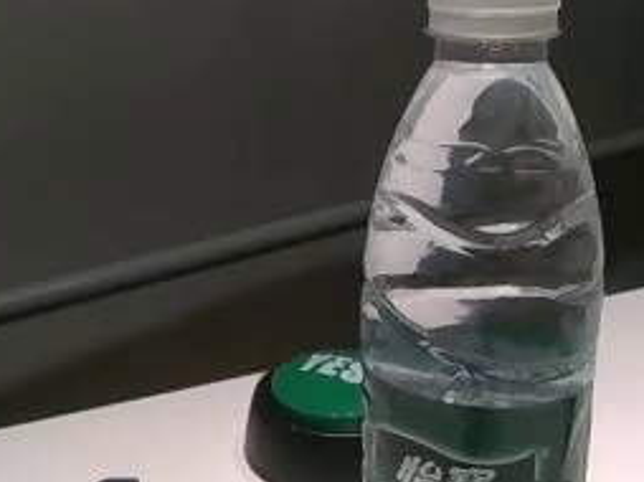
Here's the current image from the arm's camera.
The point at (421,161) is 7.0 inches above the table.
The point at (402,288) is 5.8 inches above the table.
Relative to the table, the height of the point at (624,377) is 0.0 inches.
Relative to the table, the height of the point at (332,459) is 0.7 inches.
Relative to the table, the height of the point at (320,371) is 1.5 inches.
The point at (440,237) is 6.3 inches above the table.
